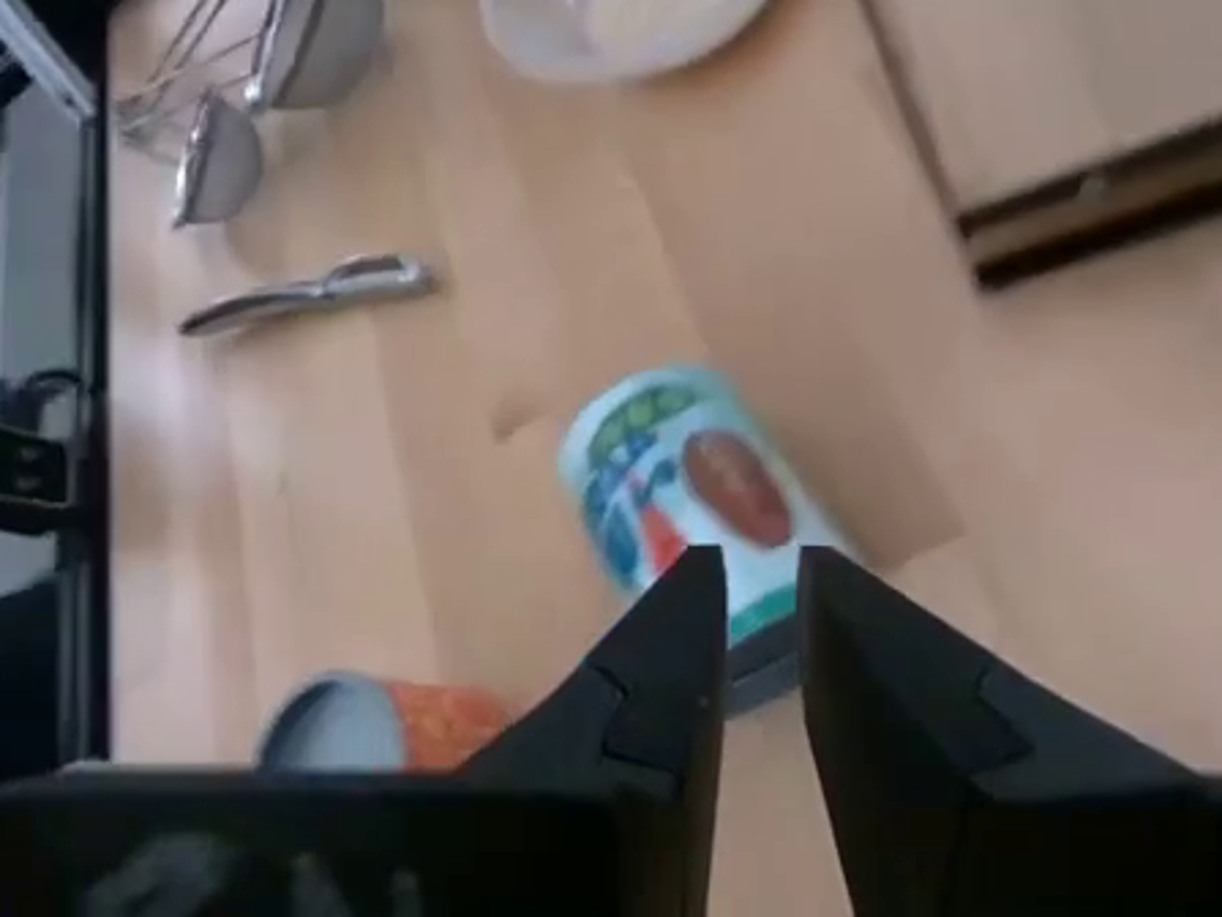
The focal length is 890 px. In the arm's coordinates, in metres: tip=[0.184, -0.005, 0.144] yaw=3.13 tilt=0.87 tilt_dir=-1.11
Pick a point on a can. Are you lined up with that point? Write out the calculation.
Can: at (677, 478)
Going straight down, the gripper lands at: (1000, 692)
Error right in the image ≈ -0.065 m
Error up in the image ≈ 0.051 m
Image right, in the arm's axes = (cos(yaw), sin(yaw)) = (cos(3.13), sin(3.13)) = (-1.000, 0.012)
Image up, in the arm's axes = (-sin(yaw), cos(yaw)) = (-0.012, -1.000)
Move = error right × image right + error up × image up = -0.065 × (-1.000, 0.012) + 0.051 × (-0.012, -1.000) = (0.064, -0.052) m
Goal = tip + move = (0.184, -0.005) + (0.064, -0.052) = (0.248, -0.057) m
Distance to move = √(0.064² + (-0.052)²) = 0.082 m
Lined up (within 0.02 m)? 0.082 ≥ 0.02, so no
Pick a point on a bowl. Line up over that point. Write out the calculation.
Bowl: at (612, 6)
Going straight down, the gripper lands at: (1000, 692)
Error right in the image ≈ -0.122 m
Error up in the image ≈ 0.289 m
Image right, in the arm's axes = (cos(yaw), sin(yaw)) = (cos(3.13), sin(3.13)) = (-1.000, 0.012)
Image up, in the arm's axes = (-sin(yaw), cos(yaw)) = (-0.012, -1.000)
Move = error right × image right + error up × image up = -0.122 × (-1.000, 0.012) + 0.289 × (-0.012, -1.000) = (0.119, -0.290) m
Goal = tip + move = (0.184, -0.005) + (0.119, -0.290) = (0.303, -0.295) m
Distance to move = √(0.119² + (-0.290)²) = 0.313 m
Lined up to begin with (within 0.02 m)? 0.313 ≥ 0.02, so no
